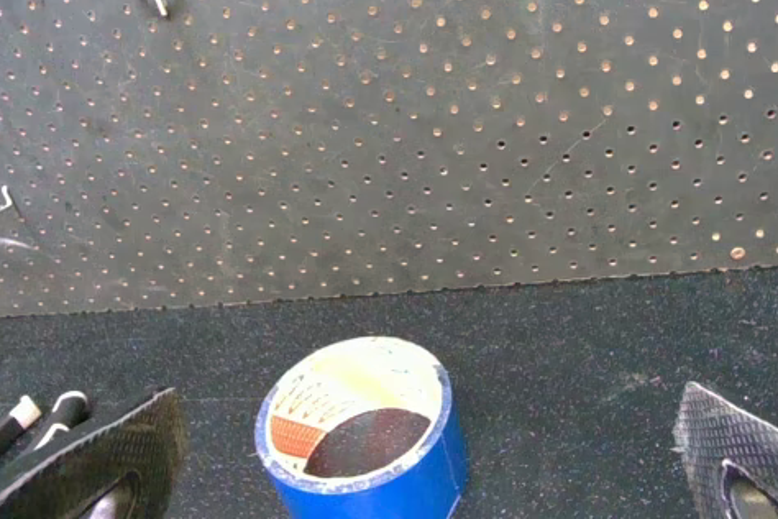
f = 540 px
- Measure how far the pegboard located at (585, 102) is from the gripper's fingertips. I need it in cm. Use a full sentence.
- Distance from the claw tips to the pegboard is estimated at 25.4cm.
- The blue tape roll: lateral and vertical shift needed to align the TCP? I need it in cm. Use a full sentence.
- The in-plane displacement between the gripper axis and the blue tape roll amounts to 0.8cm to the left and 11.9cm down.
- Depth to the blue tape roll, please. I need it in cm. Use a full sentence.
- The range from the camera to the blue tape roll is 21.4cm.
